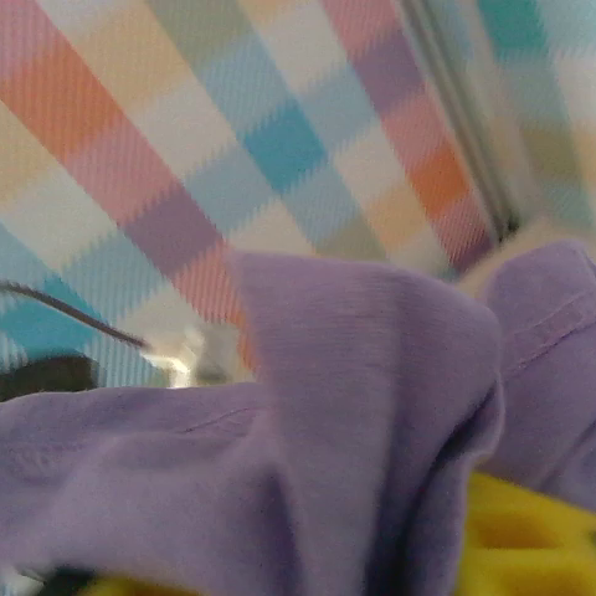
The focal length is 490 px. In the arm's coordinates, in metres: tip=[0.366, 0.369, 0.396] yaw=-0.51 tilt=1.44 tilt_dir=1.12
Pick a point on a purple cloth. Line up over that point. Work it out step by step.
Purple cloth: pixel (312, 478)
Where the gripper would land: (357, 483)
Offset right in the image: about 0.003 m
Offset up in the image: about -0.014 m
Image right, in the arm's axes = (cos(yaw), sin(yaw)) = (cos(-0.51), sin(-0.51)) = (0.873, -0.488)
Image up, in the arm's axes = (-sin(yaw), cos(yaw)) = (0.488, 0.873)
Move = offset right * image right + offset up * image up = 0.003 * (0.873, -0.488) + (-0.014) * (0.488, 0.873) = (-0.004, -0.014) m
Goal = tip + move = (0.366, 0.369) + (-0.004, -0.014) = (0.362, 0.355) m
Distance to move = sqrt((-0.004)^2 + (-0.014)^2) = 0.015 m
Lined up already (within 0.02 m)? 0.015 < 0.02, so yes
